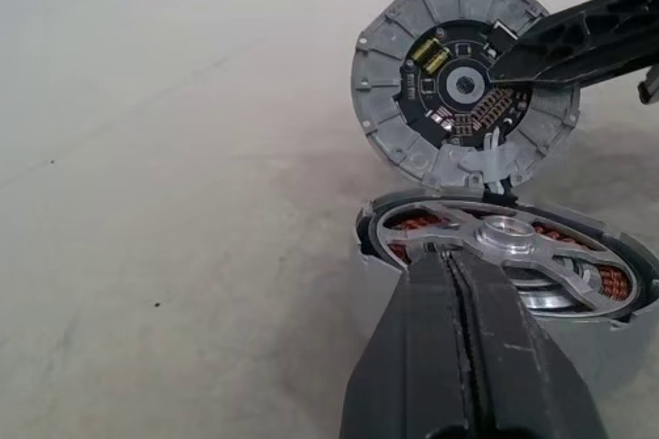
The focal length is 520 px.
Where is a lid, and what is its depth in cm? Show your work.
Location: (453, 130)
Opposite edges: (390, 162), (541, 7)
Size in the image = sqrt((541 - 390)**2 + (162 - 7)**2) = 216 px
True size ~ 8.6 cm
Distance from the camera = focal length * true size / size in the image = 520 * 8.6 / 216 = 20.7 cm
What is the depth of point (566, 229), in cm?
16.4
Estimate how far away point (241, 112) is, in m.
0.296
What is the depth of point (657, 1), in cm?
18.2
